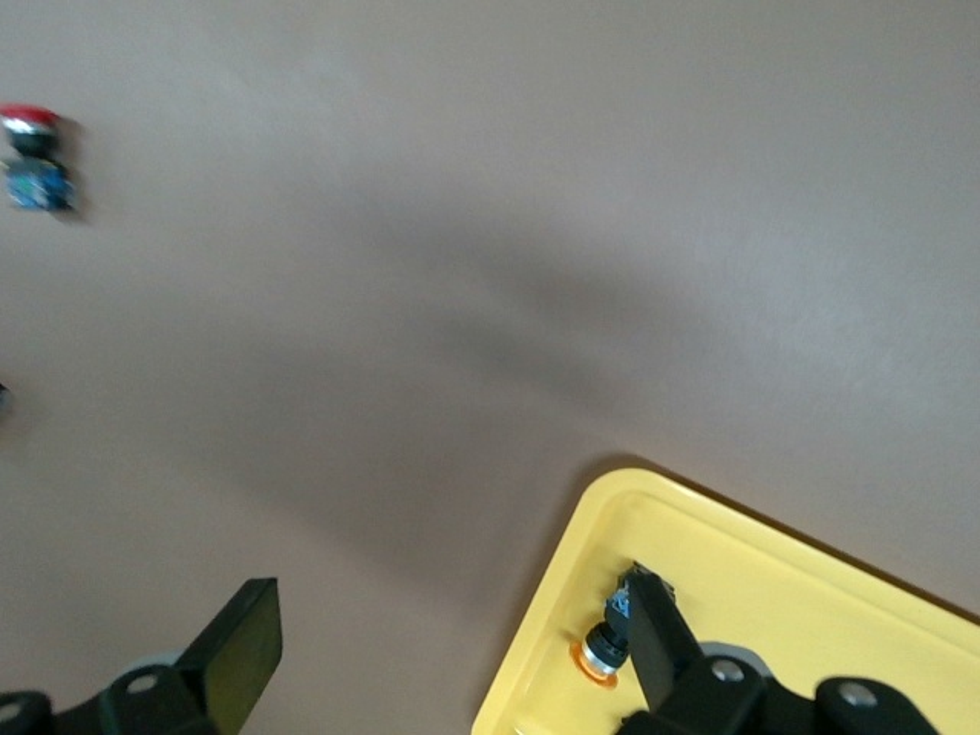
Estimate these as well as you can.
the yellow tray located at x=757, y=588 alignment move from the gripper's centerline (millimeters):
186 to the right; 110 down
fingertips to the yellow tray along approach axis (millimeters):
211
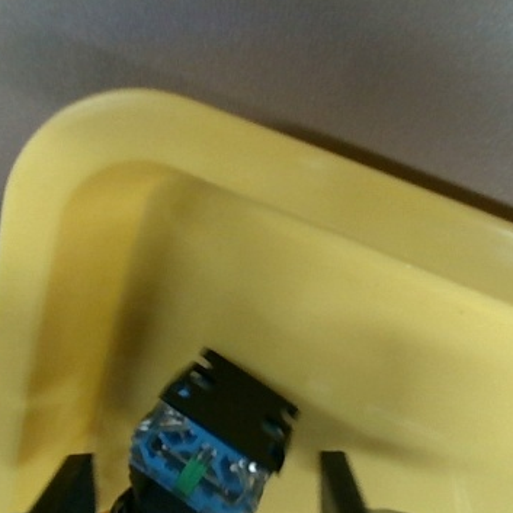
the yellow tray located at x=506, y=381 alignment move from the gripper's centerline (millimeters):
82 to the right; 31 up
